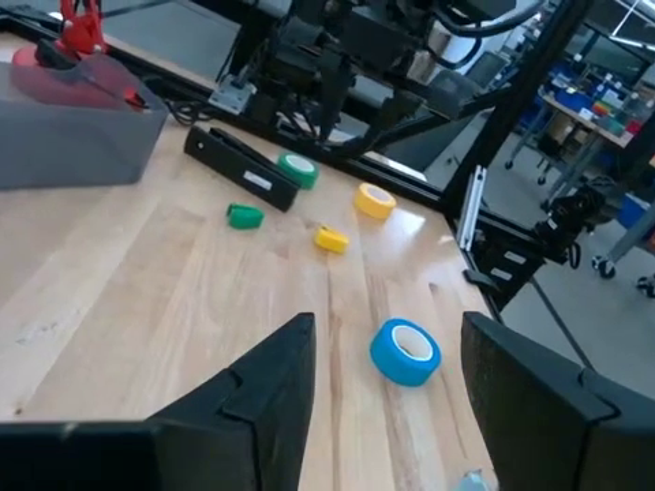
I'm trying to tell which is farther from the camera, pixel (209, 257) or pixel (560, 134).
=> pixel (560, 134)
Can you tell how far pixel (464, 255) is from the camera (centimeters)? Round it. Leave out the unit.
=> 69
Under 70 centimeters from the camera, pixel (26, 141)? True or false?
=> true
Tell me how far into the scene pixel (139, 348) sits, measured from the camera. (Unit: centimeters) Round it. Leave out the unit.
=> 31
Find the distance between pixel (244, 393) and the camera. (Unit: centimeters) Round it. Leave out the unit.
=> 7
What distance is pixel (625, 299) from the camera at (centimeters)? Round it. Leave out the unit.
=> 348
Estimate the true distance between pixel (209, 257) and pixel (560, 134). (Unit: centimeters) Round it. Leave out the unit.
=> 539
